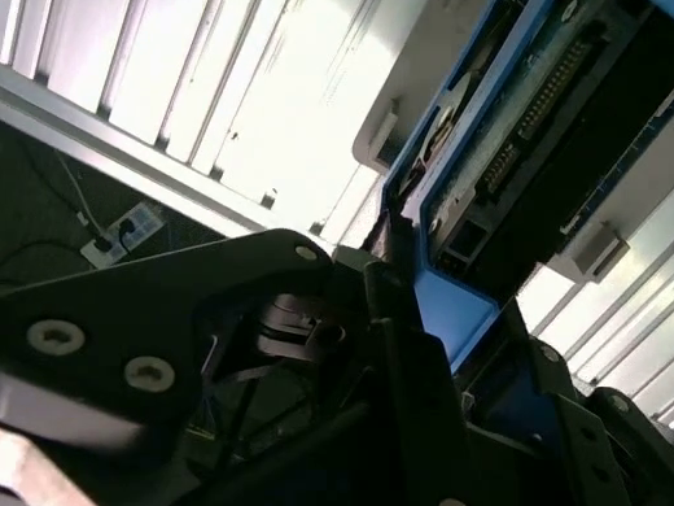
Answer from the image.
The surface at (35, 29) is zero centimetres above the tabletop.
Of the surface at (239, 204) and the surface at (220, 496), the surface at (220, 496) is higher.
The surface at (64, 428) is thirty-one centimetres above the tabletop.
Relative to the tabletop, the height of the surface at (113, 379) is thirty-one centimetres.
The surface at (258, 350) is twenty-seven centimetres above the tabletop.
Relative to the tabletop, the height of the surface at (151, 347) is thirty centimetres.
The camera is thirty-six centimetres above the tabletop.
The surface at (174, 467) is thirty-one centimetres above the tabletop.
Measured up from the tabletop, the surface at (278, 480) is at thirty-one centimetres.
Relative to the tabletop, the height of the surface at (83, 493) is thirty-two centimetres.
